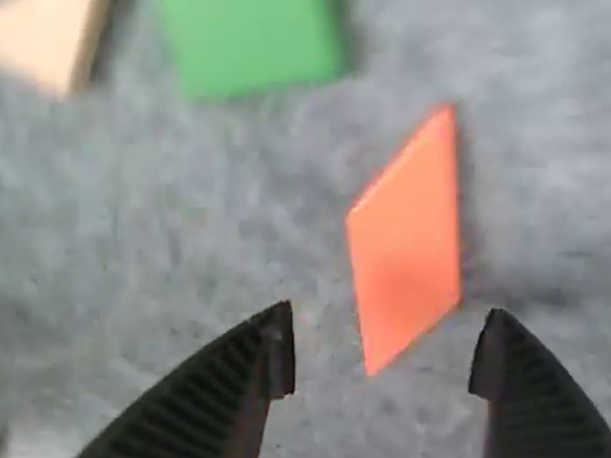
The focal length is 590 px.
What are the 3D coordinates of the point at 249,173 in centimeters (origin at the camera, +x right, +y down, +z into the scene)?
(-1.5, -1.5, 16.1)

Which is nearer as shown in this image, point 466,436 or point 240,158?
point 240,158

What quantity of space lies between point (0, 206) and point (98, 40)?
0.06 metres

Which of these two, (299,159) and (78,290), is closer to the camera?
(299,159)

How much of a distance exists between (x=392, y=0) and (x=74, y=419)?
17.7cm

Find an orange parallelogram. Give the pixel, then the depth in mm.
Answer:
[408,243], 148 mm

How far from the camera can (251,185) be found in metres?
0.16

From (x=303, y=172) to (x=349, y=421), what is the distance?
87mm

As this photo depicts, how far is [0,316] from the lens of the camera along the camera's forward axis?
0.20m

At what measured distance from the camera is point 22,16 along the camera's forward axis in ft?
0.45

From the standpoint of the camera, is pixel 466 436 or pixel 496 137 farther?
pixel 466 436

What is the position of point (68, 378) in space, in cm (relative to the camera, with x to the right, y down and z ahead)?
(-8.0, 5.1, 20.6)

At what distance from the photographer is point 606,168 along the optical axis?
143 mm

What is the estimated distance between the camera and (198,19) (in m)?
0.13

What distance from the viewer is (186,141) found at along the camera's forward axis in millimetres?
159

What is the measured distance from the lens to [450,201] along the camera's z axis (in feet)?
0.47

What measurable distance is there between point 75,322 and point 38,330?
0.048 ft

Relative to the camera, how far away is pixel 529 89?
0.14 metres
